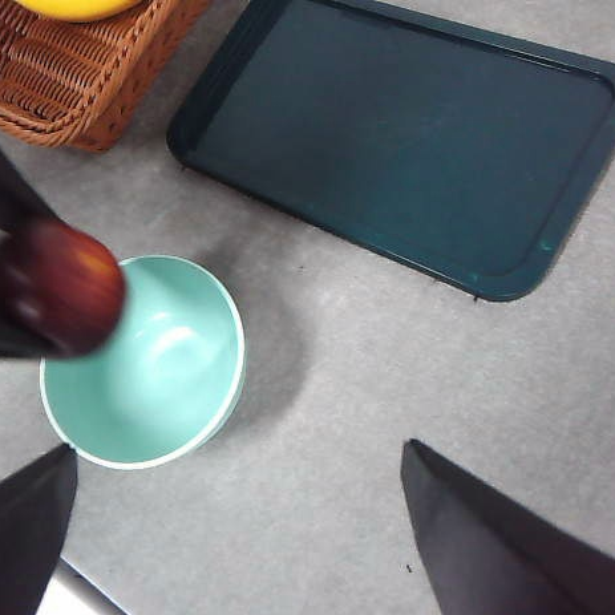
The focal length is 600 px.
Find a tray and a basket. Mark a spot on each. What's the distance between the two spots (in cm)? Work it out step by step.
Tray: pixel (408, 140), depth ≈ 38.0 cm
Basket: pixel (57, 73), depth ≈ 47.6 cm
Difference in the image plane ≈ 26.3 cm
Depth difference = 47.6 - 38.0 = 9.6 cm
Distance = √(difference in the image plane² + depth difference²) = √(26.3² + 9.6²) = 28.0 cm
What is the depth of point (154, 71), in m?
0.45
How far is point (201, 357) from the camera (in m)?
0.38
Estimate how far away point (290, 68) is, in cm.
42.3
